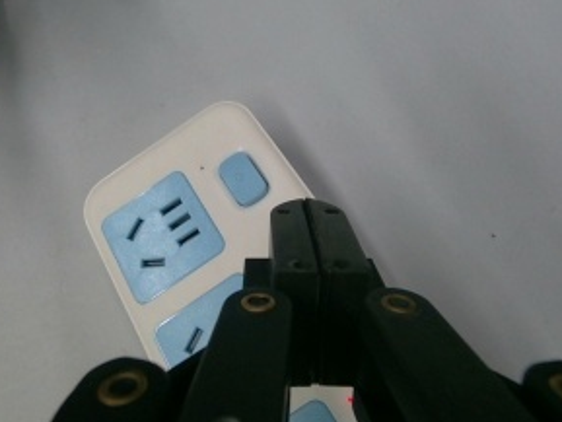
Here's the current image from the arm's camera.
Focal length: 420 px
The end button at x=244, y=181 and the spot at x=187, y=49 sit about nine centimetres from each other.
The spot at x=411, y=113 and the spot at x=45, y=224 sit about sixteen centimetres from each other.
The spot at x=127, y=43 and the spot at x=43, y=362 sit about fifteen centimetres from each other.
